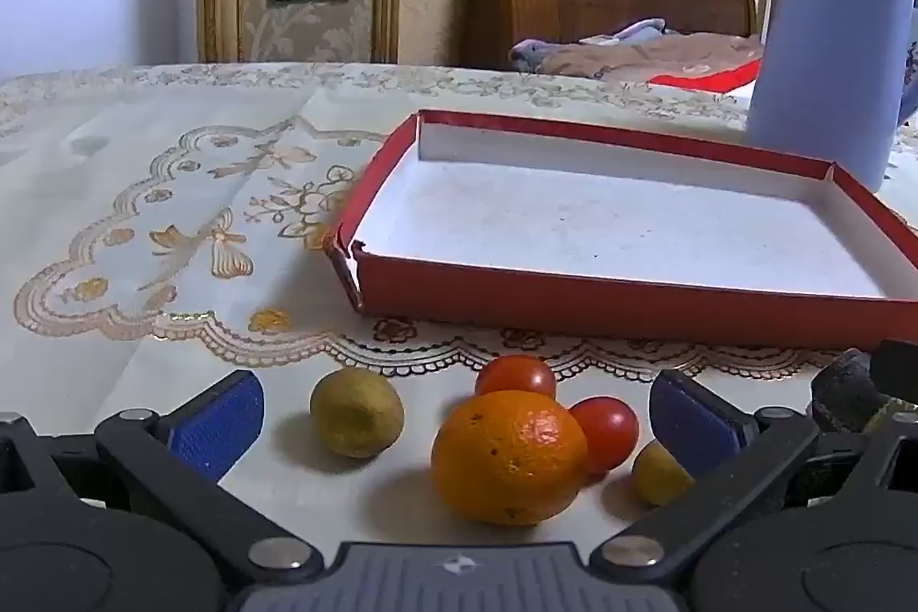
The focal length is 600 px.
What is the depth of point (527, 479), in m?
0.142
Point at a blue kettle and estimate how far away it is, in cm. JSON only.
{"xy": [837, 51], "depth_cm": 41.3}
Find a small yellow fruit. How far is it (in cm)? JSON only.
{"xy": [656, 472], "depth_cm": 16.3}
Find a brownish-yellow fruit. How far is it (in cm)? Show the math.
Pixel: (354, 411)
Opposite edges: (338, 370), (376, 456)
Apparent size = √((376 − 338)² + (456 − 370)²) = 94 px
Physical size ≈ 2.9 cm
Distance = focal length × physical size ÷ apparent size = 600 × 2.9 ÷ 94 = 18.5 cm
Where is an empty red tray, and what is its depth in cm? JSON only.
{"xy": [656, 300], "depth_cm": 22.7}
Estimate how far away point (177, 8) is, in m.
0.877
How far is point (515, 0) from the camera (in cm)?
120.6
